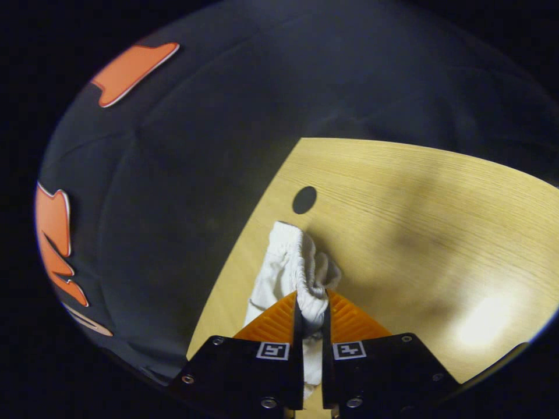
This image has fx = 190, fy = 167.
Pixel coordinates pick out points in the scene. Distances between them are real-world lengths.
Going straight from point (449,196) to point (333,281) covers 17.4 cm.
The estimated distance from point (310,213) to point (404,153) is 18.5 cm.
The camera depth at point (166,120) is 23.4 cm.
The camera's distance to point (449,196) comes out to 13.8 cm.
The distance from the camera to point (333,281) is 18.9 cm.
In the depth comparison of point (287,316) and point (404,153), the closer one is point (287,316).
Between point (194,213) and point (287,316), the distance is 31.0 cm.
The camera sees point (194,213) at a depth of 34.7 cm.
